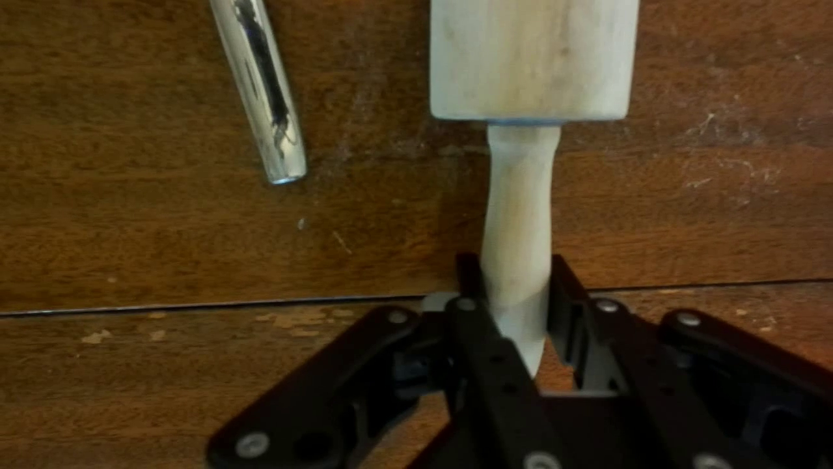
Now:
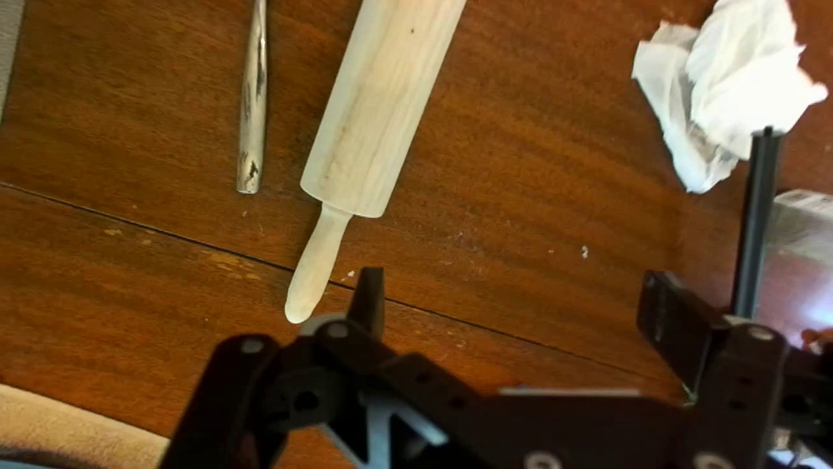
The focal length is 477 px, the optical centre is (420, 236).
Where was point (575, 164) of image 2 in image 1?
out of view
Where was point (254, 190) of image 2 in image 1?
[301, 172]
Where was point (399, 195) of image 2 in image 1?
hidden
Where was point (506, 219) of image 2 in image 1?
[792, 54]
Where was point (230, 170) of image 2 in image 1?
[246, 150]
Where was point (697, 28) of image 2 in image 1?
out of view
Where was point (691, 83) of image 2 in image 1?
out of view
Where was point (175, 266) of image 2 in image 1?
[222, 359]
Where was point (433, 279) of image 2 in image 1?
[683, 224]
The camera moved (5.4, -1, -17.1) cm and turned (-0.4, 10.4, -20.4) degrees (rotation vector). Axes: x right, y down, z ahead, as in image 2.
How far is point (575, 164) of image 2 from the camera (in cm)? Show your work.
In image 1: out of view, so can't triangulate
Depth by eye ≈ 37.5 cm
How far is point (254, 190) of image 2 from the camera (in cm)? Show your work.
In image 1: (301, 172)
Lens distortion: small
Without the rotation = (301, 172) rotated by (0.4, -10.4, 20.4) degrees = (238, 109)
Parallax in y = 109 − 190 = -81 px
Pixels from centre = 109 − 236 = -127 px
Depth = (focal length × move down − pixels from centre × move ahead) ÷ parallax = (477 × (-1) − (-127) × (-17.1)) ÷ (-81) = (-477 − 2171.7) ÷ (-81) = -2648.7 ÷ (-81) = 32.7 cm
